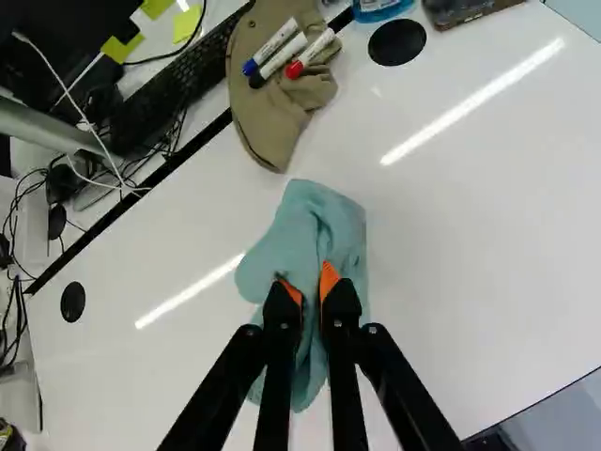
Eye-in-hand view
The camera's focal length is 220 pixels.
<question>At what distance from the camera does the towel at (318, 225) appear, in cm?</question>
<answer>roughly 18.1 cm</answer>
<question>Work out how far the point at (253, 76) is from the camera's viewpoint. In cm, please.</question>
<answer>roughly 39.7 cm</answer>
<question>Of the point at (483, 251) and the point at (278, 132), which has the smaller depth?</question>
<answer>the point at (483, 251)</answer>
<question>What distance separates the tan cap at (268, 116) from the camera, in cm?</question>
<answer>roughly 38.6 cm</answer>
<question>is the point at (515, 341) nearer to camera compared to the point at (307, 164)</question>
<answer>yes</answer>
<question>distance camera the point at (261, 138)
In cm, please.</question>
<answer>roughly 38.4 cm</answer>
